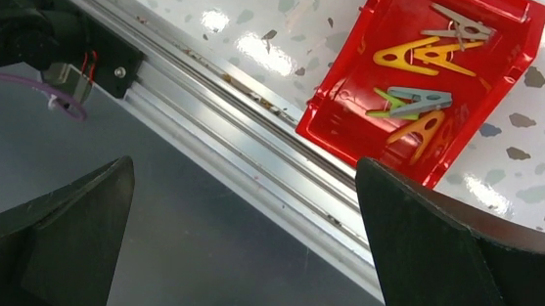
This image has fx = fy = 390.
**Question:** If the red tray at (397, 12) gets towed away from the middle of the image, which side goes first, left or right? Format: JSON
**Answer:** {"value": "right"}

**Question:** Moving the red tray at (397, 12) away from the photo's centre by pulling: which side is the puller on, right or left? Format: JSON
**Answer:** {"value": "right"}

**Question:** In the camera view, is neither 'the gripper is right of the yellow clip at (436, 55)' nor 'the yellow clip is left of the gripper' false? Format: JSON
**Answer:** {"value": "no"}

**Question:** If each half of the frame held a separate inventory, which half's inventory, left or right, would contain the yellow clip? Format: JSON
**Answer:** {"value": "right"}

